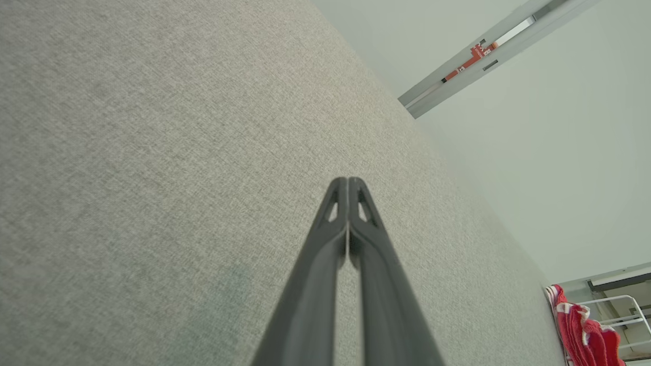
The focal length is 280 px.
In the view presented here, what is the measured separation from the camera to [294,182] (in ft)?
0.643

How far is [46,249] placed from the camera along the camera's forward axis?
110 millimetres

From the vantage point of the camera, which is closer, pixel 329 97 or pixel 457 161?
pixel 329 97

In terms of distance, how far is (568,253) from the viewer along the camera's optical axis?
2.982 ft

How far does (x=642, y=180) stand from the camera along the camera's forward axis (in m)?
0.679

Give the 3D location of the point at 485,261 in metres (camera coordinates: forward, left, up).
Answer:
(0.348, -0.207, -0.101)

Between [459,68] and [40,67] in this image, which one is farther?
[459,68]

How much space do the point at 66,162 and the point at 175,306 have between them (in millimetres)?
80

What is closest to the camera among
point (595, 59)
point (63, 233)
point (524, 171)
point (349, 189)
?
point (349, 189)

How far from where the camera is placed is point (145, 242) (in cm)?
13.1

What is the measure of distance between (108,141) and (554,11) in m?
0.765

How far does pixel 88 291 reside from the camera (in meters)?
0.114

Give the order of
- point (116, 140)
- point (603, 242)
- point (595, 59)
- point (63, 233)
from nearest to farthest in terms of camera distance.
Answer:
point (63, 233)
point (116, 140)
point (595, 59)
point (603, 242)

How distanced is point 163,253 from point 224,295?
3.6cm

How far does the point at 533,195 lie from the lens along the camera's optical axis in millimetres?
798

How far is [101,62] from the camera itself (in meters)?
0.146

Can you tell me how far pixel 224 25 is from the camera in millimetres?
217

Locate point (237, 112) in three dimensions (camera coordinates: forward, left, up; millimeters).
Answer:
(189, 59, 48)

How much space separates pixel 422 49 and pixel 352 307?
64.9cm

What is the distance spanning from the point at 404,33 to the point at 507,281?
0.560 meters

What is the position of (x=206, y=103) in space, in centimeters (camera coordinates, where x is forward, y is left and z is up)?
(17.6, 7.5, 5.1)

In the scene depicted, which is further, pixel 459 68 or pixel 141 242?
pixel 459 68

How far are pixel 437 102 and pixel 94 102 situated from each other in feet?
2.390
